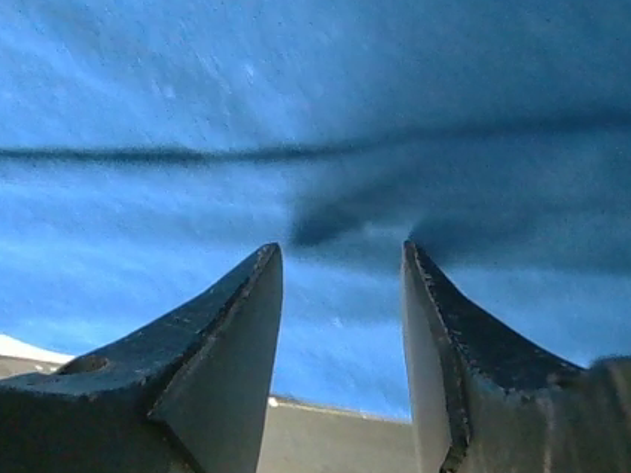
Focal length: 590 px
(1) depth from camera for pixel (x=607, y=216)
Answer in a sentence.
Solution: Pixel (x=607, y=216) is at a depth of 11.4 centimeters.
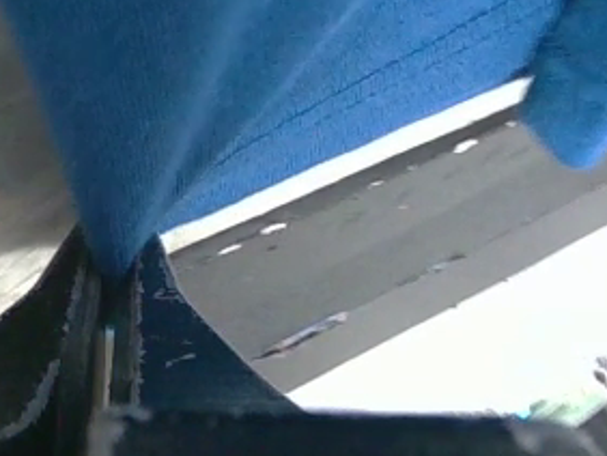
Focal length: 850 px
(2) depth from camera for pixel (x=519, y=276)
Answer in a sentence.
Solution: Pixel (x=519, y=276) is at a depth of 32.8 centimeters.
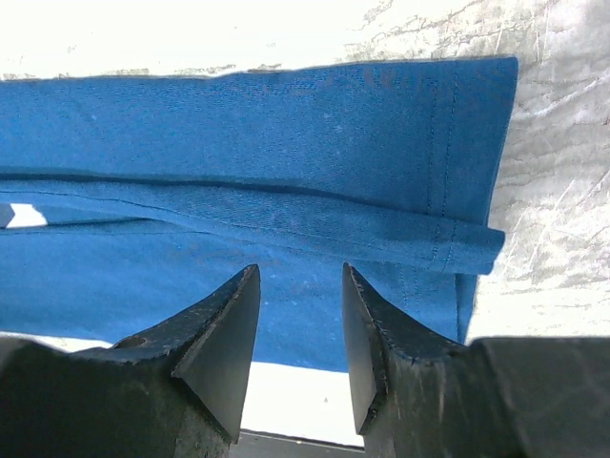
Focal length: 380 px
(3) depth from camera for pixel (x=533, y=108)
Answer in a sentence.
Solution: Pixel (x=533, y=108) is at a depth of 13.7 centimeters.
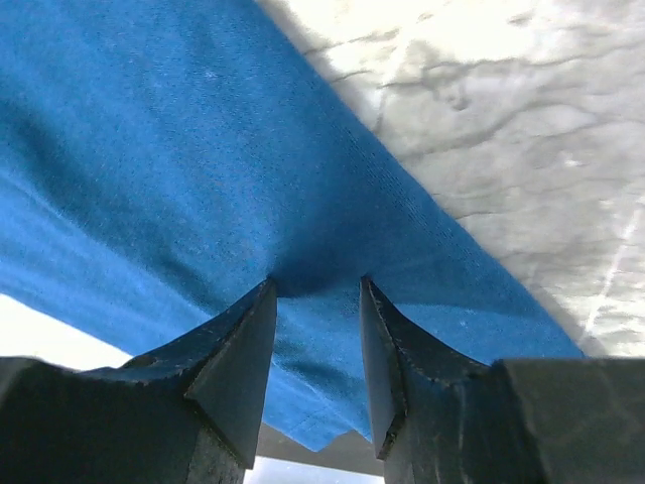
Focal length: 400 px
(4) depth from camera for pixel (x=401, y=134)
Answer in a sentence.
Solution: Pixel (x=401, y=134) is at a depth of 10.1 centimeters.
